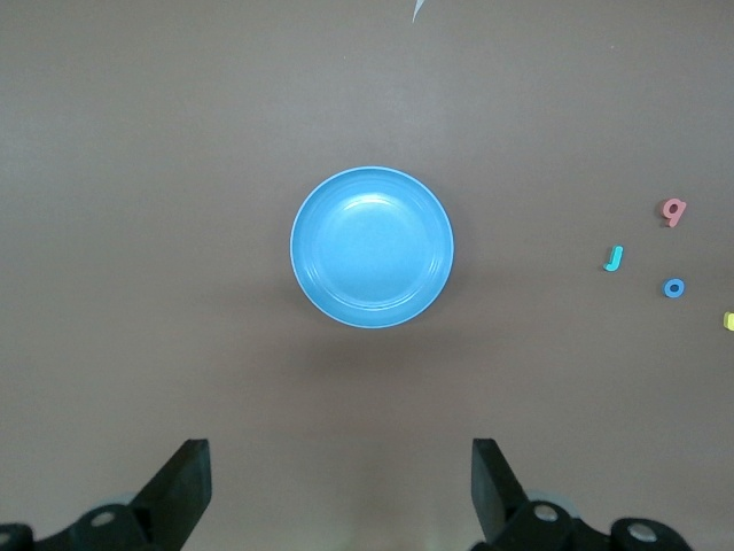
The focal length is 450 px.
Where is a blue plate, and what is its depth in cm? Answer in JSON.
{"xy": [371, 238], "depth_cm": 55.2}
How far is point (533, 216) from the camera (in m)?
0.550
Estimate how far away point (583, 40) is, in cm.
50.7
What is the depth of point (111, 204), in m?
0.554
